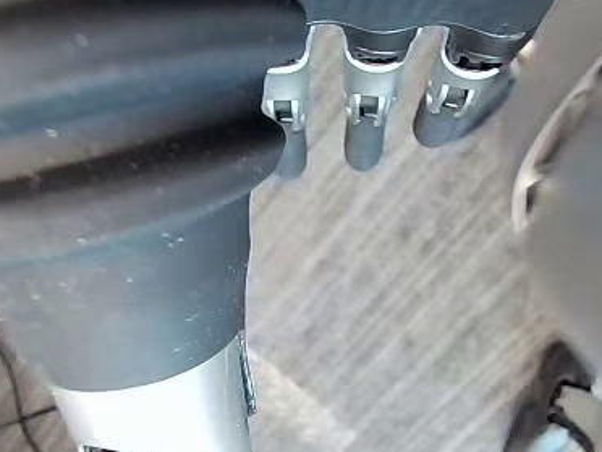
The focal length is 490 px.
1. Say the depth of the point at (224, 88). Measure in mm. Reply in plain English.
The depth is 55 millimetres.
2. How far from the camera would you say the point at (227, 258) is, in mm? Reply in plain English.
Maybe 62 millimetres.
3. I'd like the distance from the camera to the point at (410, 321). Measure in mm. Reply in plain English.
Maybe 607 millimetres.
4. How far is the point at (468, 269) from where the picture was taken, in mm? Reply in plain English.
Close to 586 millimetres.
5. please estimate depth for the point at (319, 420)
Measure in mm. Reply in plain English.
I'd estimate 650 millimetres.
